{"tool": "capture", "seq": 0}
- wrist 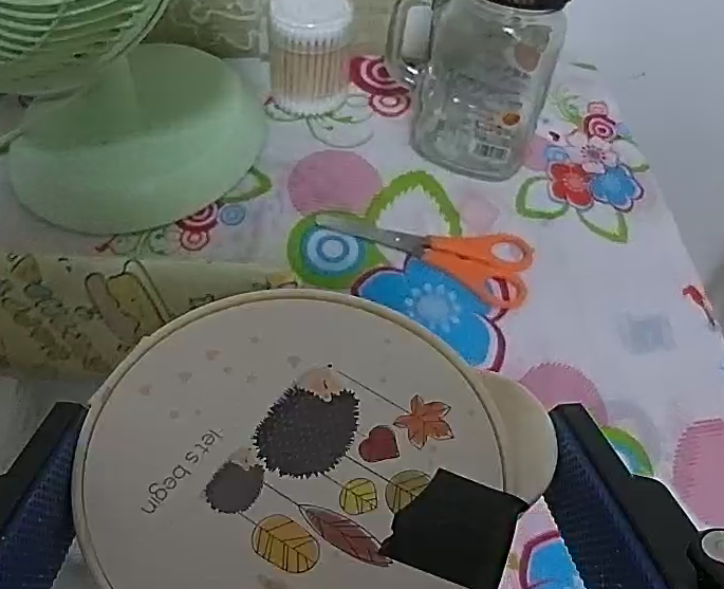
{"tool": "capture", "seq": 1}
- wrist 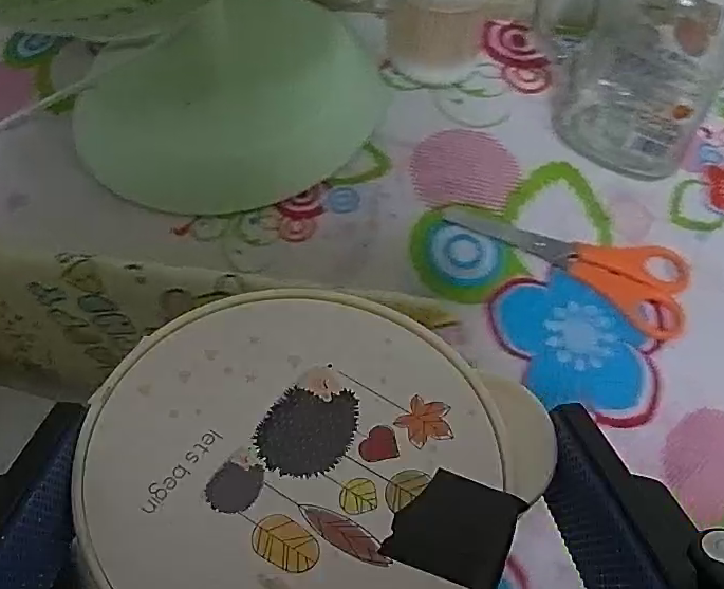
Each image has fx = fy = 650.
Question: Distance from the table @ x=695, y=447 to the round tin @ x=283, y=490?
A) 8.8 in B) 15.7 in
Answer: A)

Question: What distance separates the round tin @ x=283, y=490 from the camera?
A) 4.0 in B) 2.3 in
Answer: A)

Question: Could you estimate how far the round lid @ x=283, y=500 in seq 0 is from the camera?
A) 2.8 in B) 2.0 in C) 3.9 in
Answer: C)

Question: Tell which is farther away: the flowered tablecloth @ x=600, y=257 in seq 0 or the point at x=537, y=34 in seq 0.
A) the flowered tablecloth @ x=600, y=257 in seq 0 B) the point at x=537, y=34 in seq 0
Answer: A)

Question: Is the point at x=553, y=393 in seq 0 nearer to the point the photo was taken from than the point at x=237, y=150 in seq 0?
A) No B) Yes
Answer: B)

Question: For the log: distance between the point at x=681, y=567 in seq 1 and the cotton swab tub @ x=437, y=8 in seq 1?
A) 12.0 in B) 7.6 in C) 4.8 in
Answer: A)

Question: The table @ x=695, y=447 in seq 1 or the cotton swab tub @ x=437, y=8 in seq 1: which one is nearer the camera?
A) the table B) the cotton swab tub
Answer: A)

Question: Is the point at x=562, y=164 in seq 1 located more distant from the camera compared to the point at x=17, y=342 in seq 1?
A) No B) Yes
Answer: B)

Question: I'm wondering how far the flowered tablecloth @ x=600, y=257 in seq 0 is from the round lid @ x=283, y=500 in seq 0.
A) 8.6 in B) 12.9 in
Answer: B)

